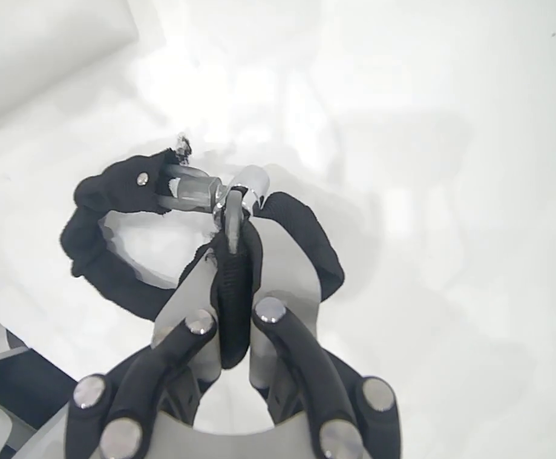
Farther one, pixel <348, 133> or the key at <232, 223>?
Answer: Pixel <348, 133>
